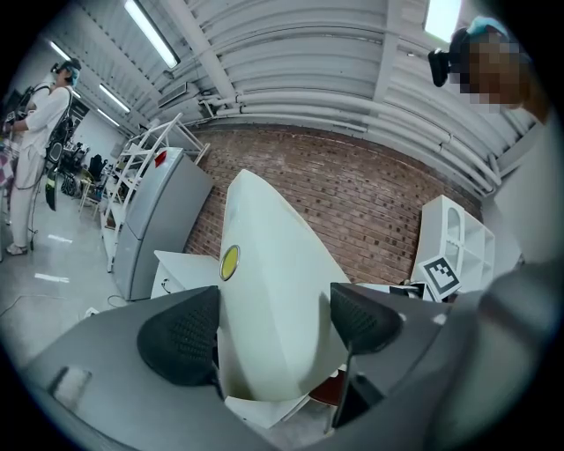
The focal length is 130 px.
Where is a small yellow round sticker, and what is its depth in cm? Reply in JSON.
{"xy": [230, 260], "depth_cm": 9.8}
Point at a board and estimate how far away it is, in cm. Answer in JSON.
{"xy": [270, 299], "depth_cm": 6.9}
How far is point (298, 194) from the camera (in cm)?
121.4
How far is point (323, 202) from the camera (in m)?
1.142
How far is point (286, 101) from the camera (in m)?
1.247
